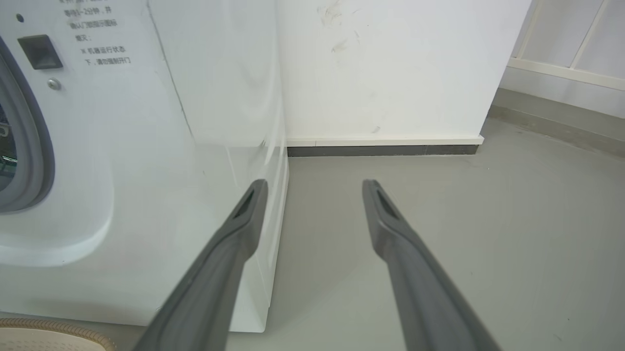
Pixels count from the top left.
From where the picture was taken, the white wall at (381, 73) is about 28 in away.
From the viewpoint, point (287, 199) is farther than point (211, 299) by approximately 26 in.
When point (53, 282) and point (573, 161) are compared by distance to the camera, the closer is point (53, 282).
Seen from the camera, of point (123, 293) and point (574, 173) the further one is point (574, 173).
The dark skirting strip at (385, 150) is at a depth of 34 in.
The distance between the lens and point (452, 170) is 31 in.
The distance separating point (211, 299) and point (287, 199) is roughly 26 in.
